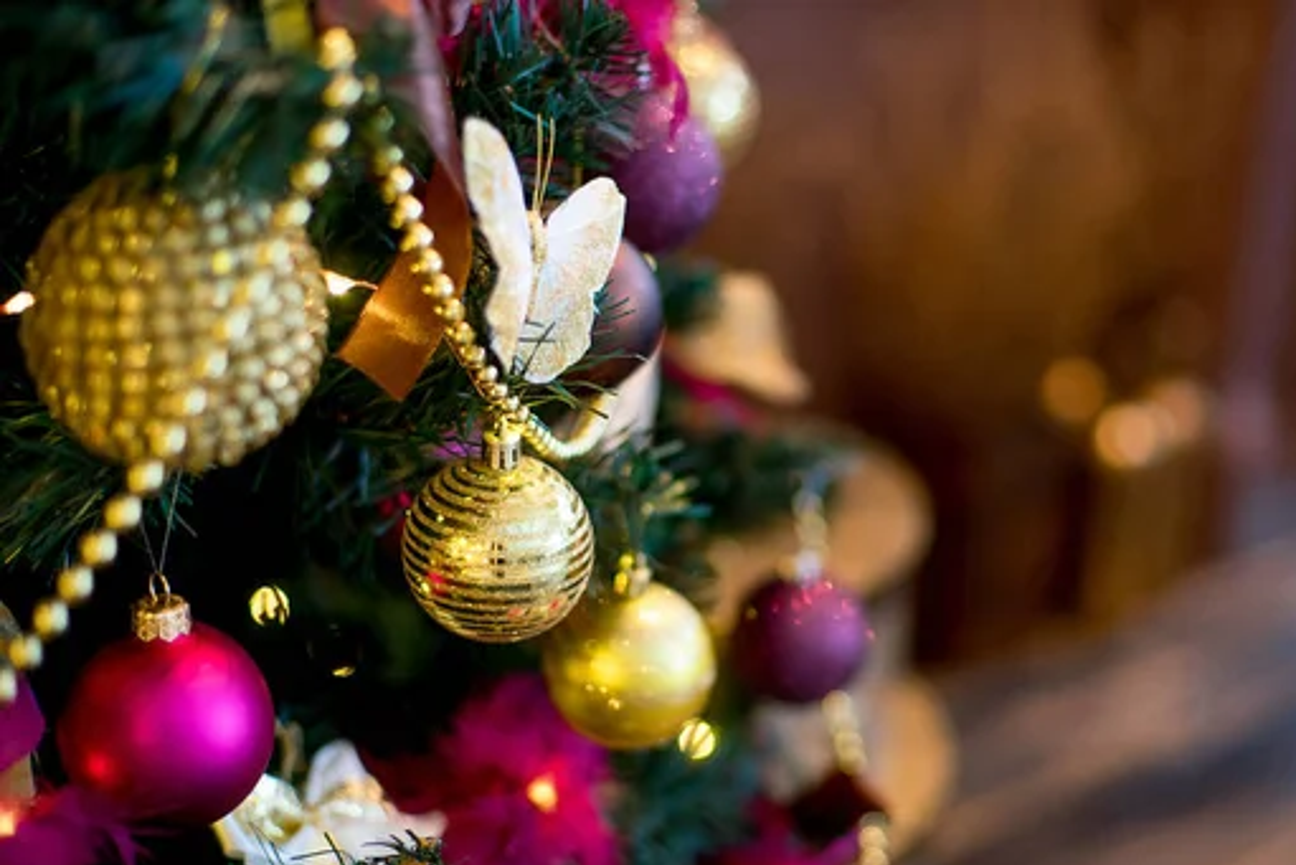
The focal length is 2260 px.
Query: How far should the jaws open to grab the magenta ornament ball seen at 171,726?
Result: 2.5 inches
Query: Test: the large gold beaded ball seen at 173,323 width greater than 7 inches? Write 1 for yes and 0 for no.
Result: 0
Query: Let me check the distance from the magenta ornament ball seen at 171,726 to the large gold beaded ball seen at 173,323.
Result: 5.0 inches
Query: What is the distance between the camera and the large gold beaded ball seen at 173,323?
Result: 24.4 inches
